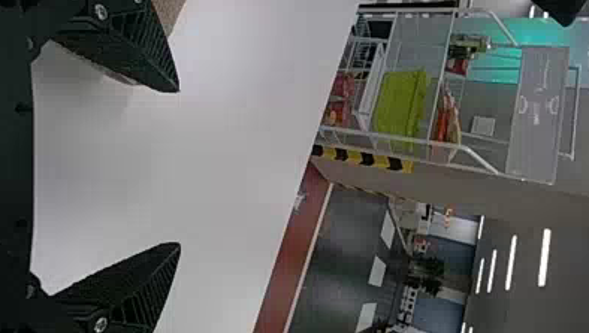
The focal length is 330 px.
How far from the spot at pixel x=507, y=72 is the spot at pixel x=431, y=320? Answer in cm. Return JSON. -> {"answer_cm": 923.3}
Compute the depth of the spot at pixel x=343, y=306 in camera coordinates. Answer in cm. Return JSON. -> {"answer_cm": 453.4}
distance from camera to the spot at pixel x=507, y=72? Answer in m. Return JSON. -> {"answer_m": 1.986}
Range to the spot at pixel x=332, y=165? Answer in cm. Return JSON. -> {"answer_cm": 252.7}
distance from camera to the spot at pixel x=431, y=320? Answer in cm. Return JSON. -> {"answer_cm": 924.1}
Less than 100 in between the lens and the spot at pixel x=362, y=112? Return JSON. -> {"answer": true}
